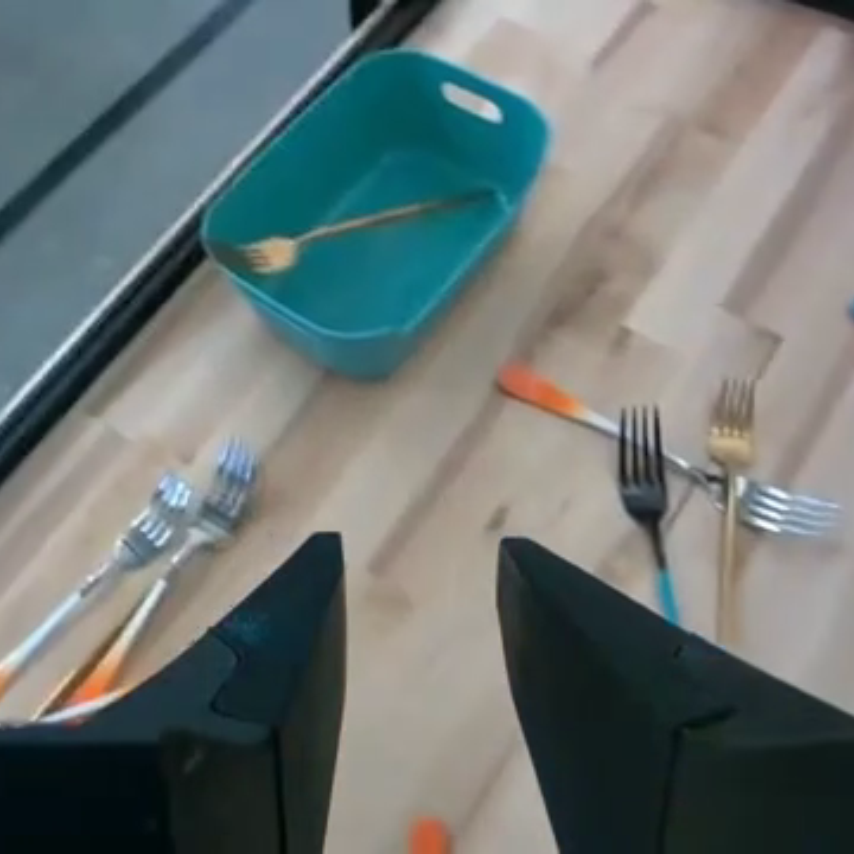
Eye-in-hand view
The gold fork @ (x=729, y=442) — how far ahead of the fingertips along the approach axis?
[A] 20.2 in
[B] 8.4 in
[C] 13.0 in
C
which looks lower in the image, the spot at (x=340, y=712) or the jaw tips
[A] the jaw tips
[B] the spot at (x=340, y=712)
B
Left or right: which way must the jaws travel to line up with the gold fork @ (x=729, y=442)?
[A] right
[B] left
A
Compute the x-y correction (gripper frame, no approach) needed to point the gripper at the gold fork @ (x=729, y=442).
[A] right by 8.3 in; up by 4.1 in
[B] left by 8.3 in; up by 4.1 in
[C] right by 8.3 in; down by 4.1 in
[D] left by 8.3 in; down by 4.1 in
C
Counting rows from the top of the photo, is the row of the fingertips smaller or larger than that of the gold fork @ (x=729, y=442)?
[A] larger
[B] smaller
A
